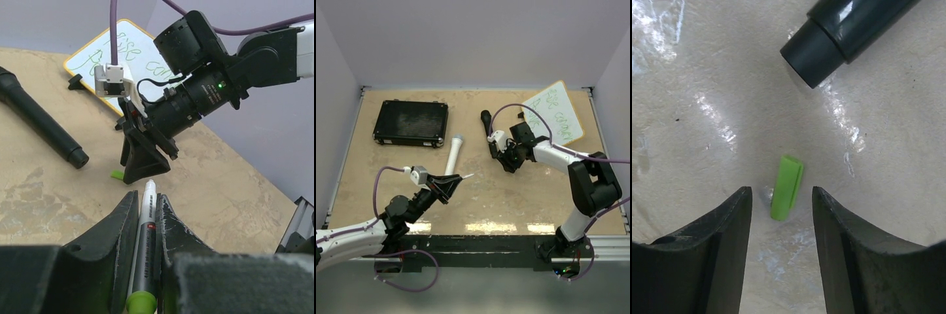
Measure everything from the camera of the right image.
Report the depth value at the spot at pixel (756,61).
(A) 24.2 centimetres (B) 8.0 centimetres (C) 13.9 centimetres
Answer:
(C)
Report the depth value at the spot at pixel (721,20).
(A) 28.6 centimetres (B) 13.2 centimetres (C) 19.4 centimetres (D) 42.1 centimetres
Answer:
(B)
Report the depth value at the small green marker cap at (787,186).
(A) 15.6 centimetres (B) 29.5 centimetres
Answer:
(A)
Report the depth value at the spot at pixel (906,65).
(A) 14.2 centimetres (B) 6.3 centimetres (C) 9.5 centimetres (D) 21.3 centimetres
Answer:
(A)
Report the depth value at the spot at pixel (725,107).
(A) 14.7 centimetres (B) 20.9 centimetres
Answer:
(A)
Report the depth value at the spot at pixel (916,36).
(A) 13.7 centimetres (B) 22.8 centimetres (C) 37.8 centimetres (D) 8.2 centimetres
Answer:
(A)
